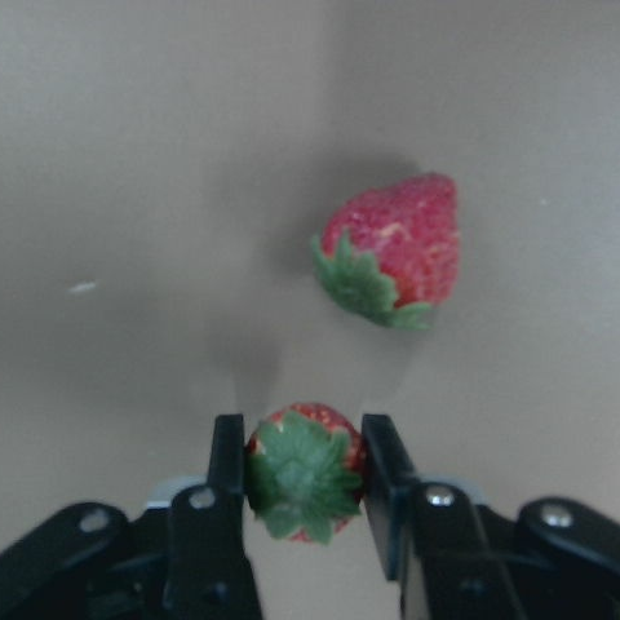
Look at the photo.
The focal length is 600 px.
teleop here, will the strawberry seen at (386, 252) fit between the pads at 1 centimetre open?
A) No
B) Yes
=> A) No
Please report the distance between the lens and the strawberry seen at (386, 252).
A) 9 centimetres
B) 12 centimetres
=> B) 12 centimetres
